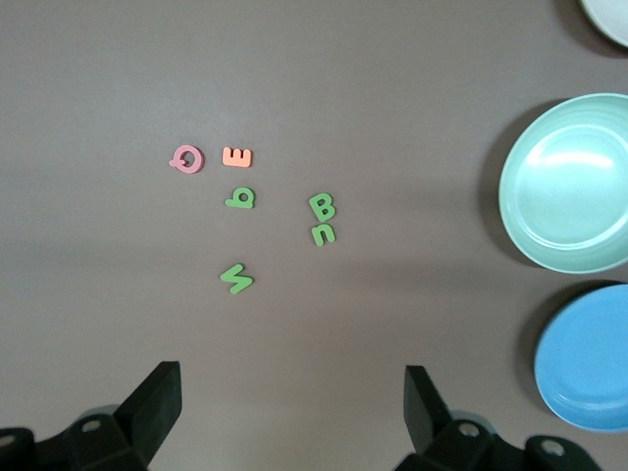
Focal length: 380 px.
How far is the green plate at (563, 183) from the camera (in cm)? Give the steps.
True span ~ 19.0 cm
Edge pixels: (563, 102), (563, 271)
Apparent span = 271 - 102 = 169 px
Distance = focal length * true span / apparent span = 380 * 19.0 / 169 = 42.7 cm
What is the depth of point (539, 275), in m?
0.471
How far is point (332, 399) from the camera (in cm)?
51.4
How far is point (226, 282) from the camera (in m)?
0.483
